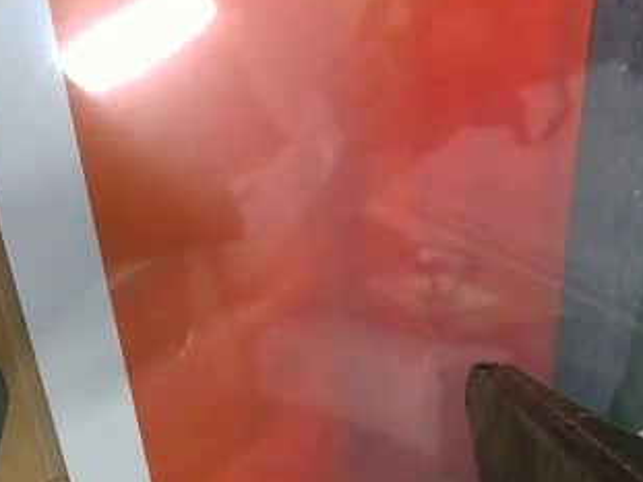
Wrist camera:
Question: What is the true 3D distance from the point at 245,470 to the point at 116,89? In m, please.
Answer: Somewhere around 0.098 metres.

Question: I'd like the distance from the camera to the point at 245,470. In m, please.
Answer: The point at 245,470 sits about 0.192 metres away.

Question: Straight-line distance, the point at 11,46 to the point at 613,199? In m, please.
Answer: Best guess: 0.174 metres.

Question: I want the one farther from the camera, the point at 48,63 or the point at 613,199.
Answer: The farther one is the point at 613,199.

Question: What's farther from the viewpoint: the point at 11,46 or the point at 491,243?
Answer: Probably the point at 491,243.

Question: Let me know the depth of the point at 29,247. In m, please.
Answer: 0.142 metres.

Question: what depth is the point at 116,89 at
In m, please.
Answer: Its depth is about 0.141 metres.

